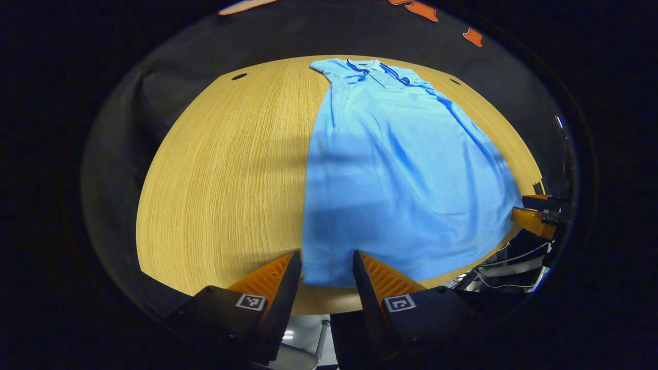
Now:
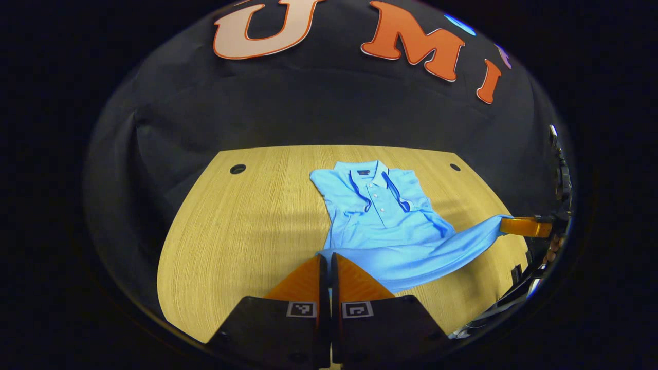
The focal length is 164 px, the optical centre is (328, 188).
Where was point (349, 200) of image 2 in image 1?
[347, 72]
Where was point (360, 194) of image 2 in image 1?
[358, 69]
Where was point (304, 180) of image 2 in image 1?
[304, 69]
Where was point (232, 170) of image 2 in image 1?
[235, 79]
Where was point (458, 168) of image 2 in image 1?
[458, 83]
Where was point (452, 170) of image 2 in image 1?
[452, 83]
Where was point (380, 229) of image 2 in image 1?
[382, 88]
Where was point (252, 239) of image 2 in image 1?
[254, 104]
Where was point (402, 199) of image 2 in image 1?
[401, 77]
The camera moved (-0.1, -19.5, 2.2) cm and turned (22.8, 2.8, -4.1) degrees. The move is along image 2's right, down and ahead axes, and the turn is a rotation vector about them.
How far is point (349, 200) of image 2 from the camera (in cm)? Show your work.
In image 1: (347, 72)
Lens distortion: too large to triangulate
Depth by eye: about 37.0 cm
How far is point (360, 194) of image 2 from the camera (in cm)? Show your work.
In image 1: (358, 69)
Lens distortion: too large to triangulate
Depth by eye: about 38.2 cm
